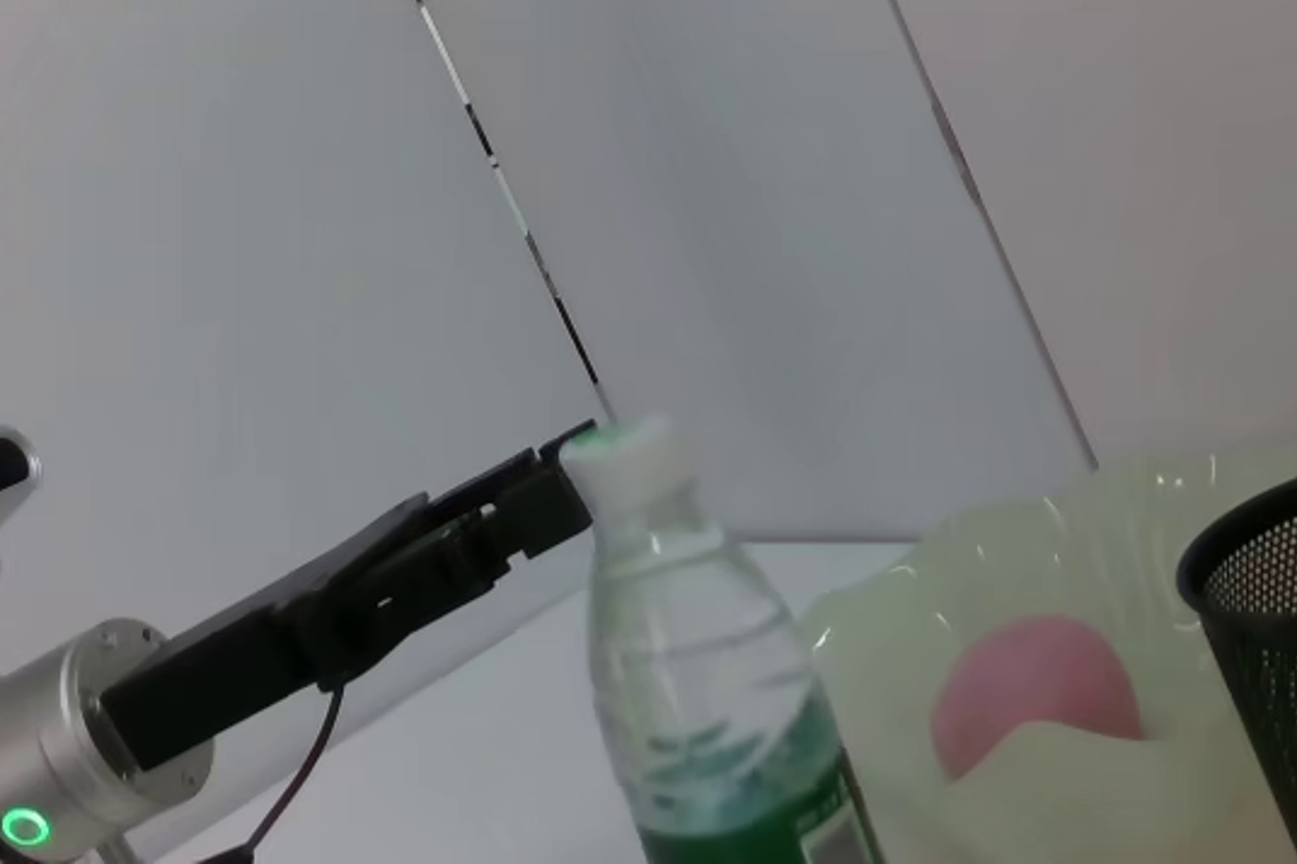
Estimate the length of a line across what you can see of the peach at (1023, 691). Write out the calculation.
Actual span ≈ 6.4 cm
Endpoints: (932, 711), (1124, 669)
Span in the image = √((1124 − 932)² + (711 − 669)²) = 197 px
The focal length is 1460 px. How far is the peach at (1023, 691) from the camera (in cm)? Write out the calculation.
Distance = focal length × actual span / span in the image = 1460 × 6.4 / 197 = 47.4 cm
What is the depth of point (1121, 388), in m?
0.63
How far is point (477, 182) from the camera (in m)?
0.96
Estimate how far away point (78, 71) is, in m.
0.85
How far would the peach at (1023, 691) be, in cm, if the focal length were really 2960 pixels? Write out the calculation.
Distance = focal length × actual span / span in the image = 2960 × 6.4 / 197 = 96.2 cm
